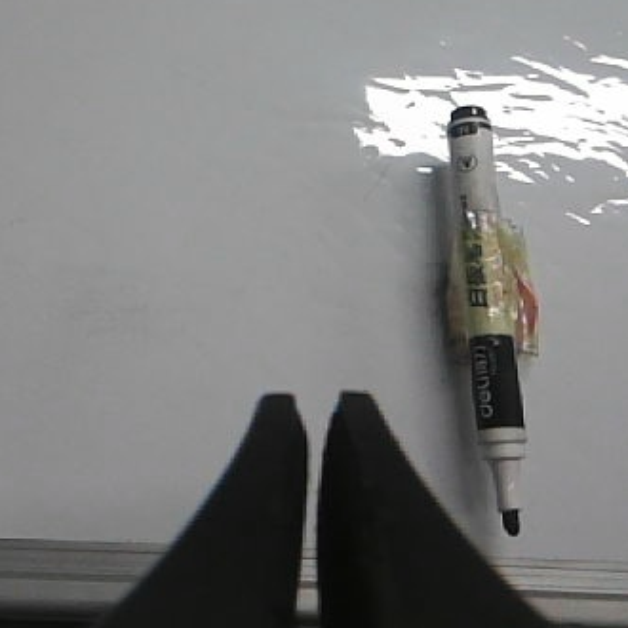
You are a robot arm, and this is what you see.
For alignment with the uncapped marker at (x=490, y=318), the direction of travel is right.
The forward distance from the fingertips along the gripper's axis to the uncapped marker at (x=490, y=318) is 0.16m.
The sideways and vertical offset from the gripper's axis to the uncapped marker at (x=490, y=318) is 0.06m right and 0.07m down.
